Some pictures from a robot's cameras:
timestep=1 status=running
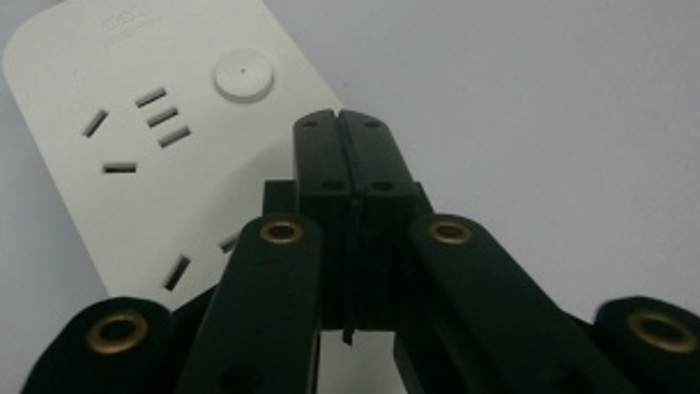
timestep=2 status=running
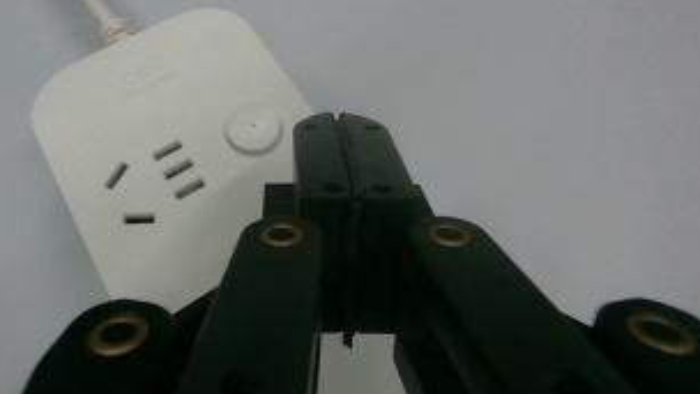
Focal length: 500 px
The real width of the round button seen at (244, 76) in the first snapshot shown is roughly 1.4 centimetres.
